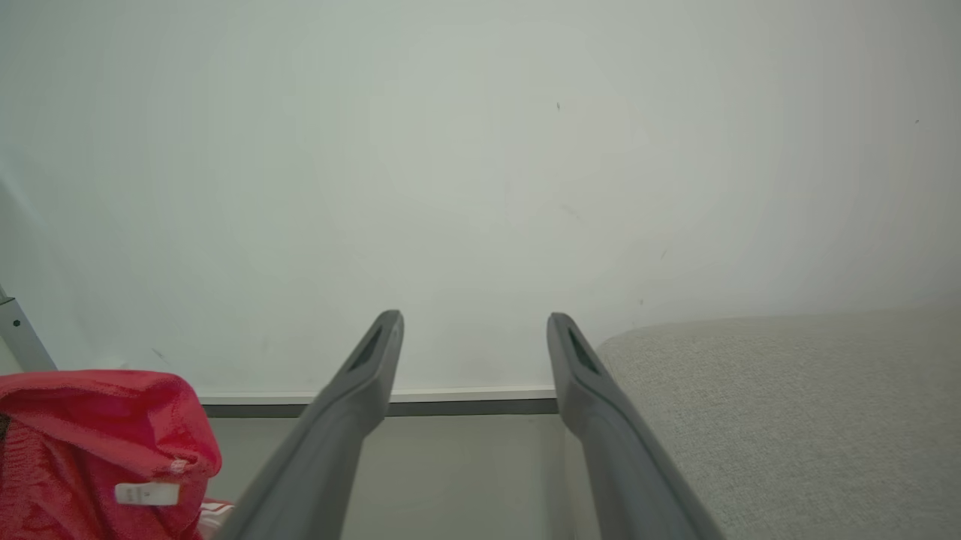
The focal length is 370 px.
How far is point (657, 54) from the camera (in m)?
0.511
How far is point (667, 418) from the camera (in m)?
0.312
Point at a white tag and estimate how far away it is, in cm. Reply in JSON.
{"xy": [152, 493], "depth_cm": 20.3}
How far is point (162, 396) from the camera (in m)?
0.207
